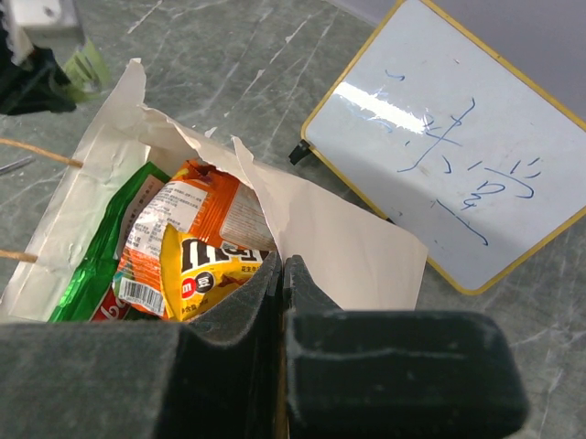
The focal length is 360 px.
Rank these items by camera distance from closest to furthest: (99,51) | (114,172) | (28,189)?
(114,172) → (28,189) → (99,51)

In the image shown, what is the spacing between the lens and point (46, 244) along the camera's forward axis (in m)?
0.256

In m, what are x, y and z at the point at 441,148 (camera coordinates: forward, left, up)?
(0.407, -0.161, 0.078)

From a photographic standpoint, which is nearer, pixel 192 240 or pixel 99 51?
pixel 192 240

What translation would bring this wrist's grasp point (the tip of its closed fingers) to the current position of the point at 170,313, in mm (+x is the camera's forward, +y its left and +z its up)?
(58, 72, -39)

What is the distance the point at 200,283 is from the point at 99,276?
0.339ft

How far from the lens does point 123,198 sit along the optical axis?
0.276 m

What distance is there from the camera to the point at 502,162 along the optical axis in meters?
0.385

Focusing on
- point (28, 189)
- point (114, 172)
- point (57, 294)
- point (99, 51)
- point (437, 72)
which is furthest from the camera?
point (99, 51)

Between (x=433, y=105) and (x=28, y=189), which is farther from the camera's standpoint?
(x=28, y=189)

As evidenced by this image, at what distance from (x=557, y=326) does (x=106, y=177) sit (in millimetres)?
513

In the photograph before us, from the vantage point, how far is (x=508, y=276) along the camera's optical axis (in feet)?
1.472

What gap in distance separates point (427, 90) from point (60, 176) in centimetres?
50.8

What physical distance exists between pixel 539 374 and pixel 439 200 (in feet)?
0.777

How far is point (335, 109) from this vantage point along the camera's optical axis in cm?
44.8

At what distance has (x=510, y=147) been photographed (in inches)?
14.96

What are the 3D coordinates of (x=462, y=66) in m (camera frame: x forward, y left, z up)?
(0.385, -0.176, 0.163)

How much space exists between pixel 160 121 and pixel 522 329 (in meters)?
0.459

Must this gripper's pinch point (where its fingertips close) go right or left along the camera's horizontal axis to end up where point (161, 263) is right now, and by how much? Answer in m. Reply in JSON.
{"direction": "left", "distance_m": 0.082}

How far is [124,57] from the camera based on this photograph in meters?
0.561

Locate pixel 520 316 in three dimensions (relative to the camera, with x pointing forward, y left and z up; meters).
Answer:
(0.436, -0.270, -0.122)

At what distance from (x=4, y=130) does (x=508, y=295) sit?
29.47 inches

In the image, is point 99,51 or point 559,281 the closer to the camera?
point 559,281

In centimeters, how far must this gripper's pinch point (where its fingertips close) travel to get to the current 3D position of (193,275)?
8.6

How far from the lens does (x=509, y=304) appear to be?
1.445ft

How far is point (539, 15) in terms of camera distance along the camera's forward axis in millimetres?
407

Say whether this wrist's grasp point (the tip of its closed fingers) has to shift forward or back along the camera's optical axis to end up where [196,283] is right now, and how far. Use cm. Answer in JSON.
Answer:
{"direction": "forward", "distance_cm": 5.7}
